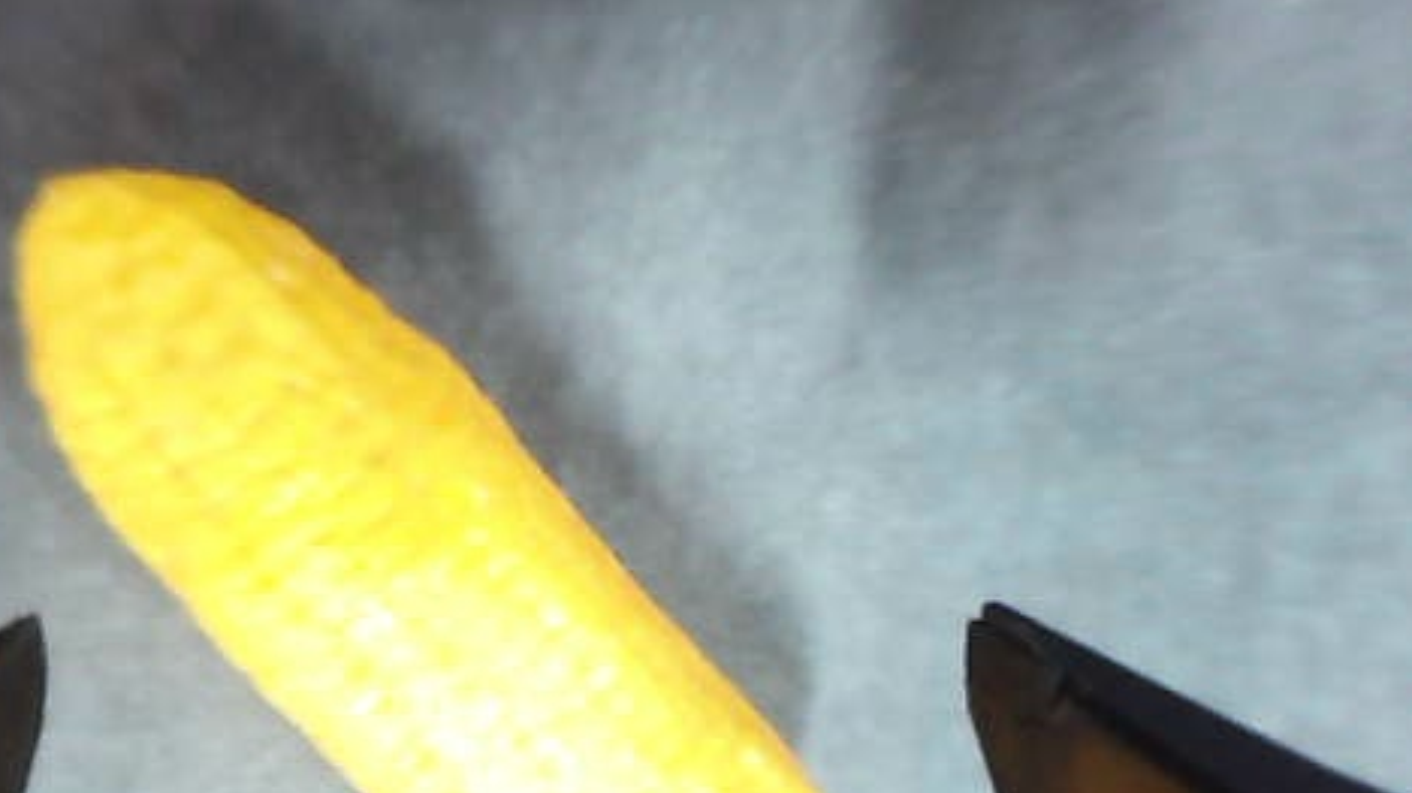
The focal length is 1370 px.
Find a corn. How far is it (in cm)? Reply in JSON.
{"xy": [432, 619], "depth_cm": 14.1}
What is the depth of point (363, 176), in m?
0.168
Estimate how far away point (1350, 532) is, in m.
0.201
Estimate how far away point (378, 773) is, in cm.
14.7
